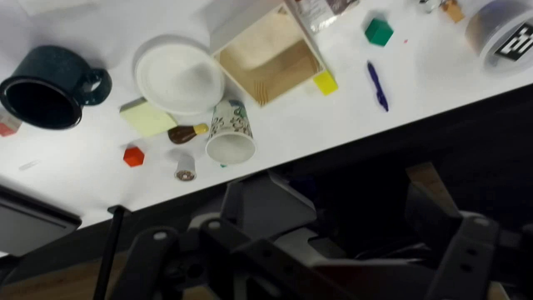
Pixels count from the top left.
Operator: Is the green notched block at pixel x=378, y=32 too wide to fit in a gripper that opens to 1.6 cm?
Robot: yep
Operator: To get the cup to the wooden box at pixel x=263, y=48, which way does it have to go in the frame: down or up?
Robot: up
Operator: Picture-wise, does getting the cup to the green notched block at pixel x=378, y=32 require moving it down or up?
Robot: up
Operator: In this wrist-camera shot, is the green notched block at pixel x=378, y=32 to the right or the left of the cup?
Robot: right
